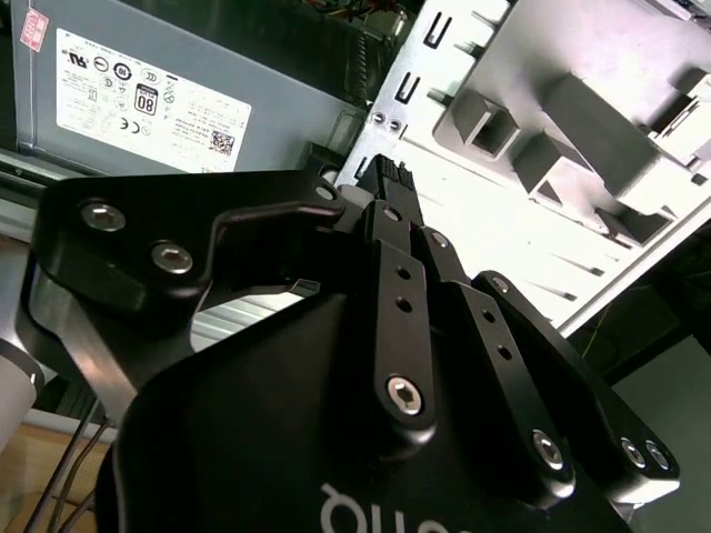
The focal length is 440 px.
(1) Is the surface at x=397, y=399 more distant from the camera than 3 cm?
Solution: yes
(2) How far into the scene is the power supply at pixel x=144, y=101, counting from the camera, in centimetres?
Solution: 18.5
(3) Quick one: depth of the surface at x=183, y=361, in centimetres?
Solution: 6.7
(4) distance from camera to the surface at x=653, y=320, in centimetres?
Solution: 166.6
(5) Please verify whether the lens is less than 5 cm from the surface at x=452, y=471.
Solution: no
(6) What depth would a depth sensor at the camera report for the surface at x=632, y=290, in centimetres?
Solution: 156.3
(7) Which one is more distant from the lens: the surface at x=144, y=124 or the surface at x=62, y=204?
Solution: surface at x=144, y=124
